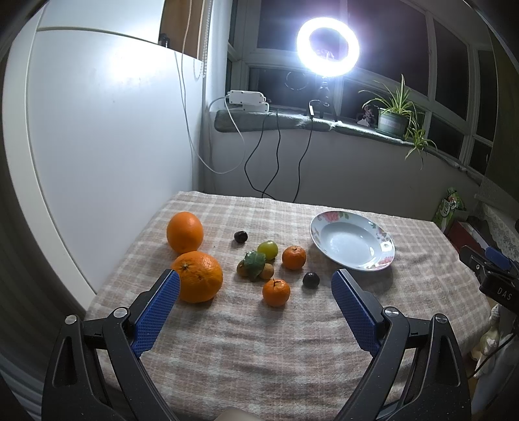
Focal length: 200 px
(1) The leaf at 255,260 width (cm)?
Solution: ~3.1 cm.
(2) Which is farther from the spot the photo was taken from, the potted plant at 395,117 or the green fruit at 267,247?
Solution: The potted plant.
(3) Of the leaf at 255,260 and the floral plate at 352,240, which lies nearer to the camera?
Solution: The leaf.
